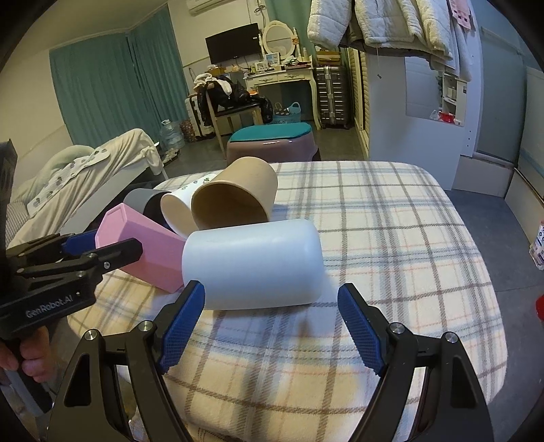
Report the depth value at the brown paper cup at pixel [240, 197].
Answer:
Somewhere near 286 millimetres.
Can you estimate how wide the white cup at pixel [265, 264] actually is?
Answer:
65 millimetres or so.
Estimate depth: the white cup at pixel [265, 264].
Answer:
That's 139 millimetres.
